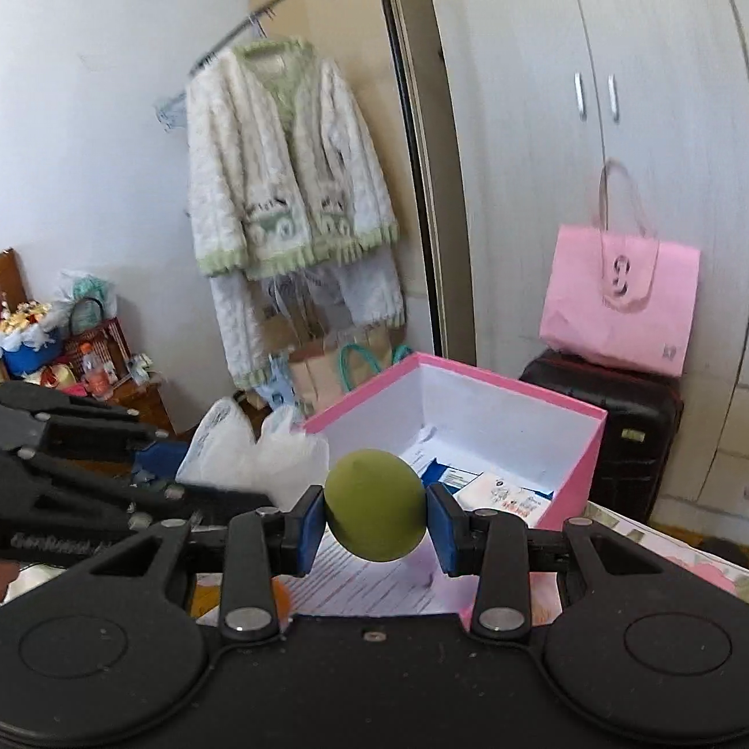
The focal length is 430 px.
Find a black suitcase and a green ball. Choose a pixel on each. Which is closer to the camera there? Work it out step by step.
Black suitcase: pixel (644, 407), depth ~ 70.3 cm
Green ball: pixel (375, 498), depth ~ 12.9 cm
Compare the depths: 12.9 < 70.3
Answer: green ball
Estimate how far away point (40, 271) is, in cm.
106.6
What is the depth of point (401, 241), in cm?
125.2
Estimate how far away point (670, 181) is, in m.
0.625
